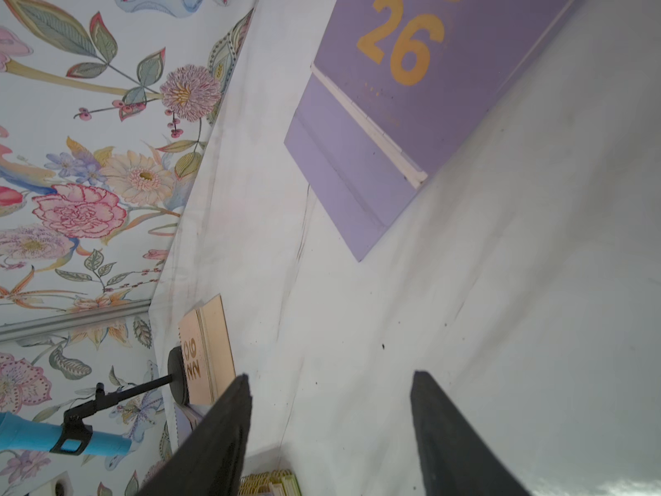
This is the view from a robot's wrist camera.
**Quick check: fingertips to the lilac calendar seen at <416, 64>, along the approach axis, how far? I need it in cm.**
13.7

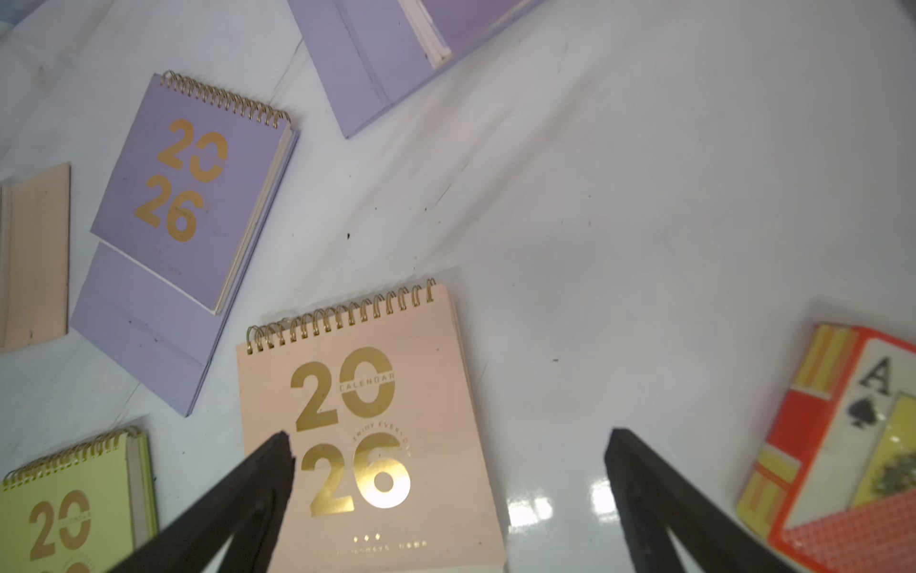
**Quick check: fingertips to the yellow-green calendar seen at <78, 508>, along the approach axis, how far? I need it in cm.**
7.0

